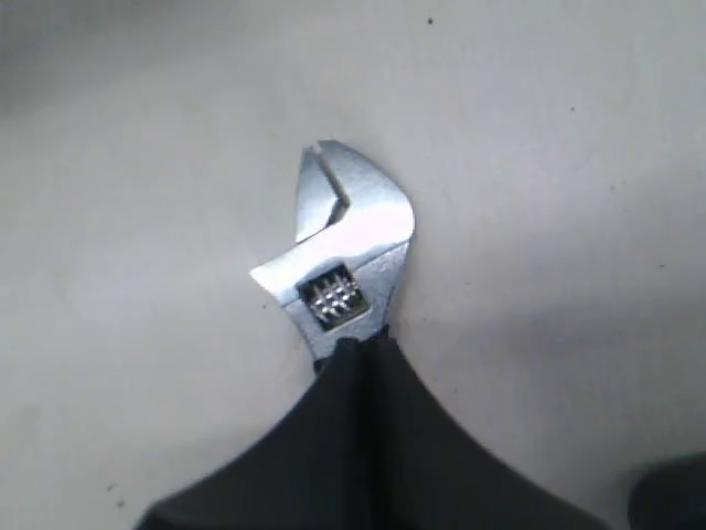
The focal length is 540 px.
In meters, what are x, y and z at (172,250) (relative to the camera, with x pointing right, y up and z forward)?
(-0.057, -0.002, 0.172)

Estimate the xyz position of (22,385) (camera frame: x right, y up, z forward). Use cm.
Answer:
(-10.8, -4.7, 18.0)

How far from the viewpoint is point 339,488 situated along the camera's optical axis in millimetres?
62

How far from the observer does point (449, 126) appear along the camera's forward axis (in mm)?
160

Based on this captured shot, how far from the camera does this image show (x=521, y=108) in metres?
0.16

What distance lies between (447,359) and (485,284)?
0.082 feet

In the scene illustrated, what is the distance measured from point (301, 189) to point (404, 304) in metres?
0.05

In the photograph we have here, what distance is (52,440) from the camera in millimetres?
178

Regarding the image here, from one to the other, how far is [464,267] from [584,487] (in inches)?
2.72

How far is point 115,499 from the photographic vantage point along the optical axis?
175 millimetres

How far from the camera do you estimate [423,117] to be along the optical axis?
0.529 feet

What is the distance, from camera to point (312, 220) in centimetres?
15.9

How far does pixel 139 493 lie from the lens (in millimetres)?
174

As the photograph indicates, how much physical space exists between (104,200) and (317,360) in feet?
0.28

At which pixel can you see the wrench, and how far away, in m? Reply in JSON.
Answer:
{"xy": [342, 254], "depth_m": 0.155}
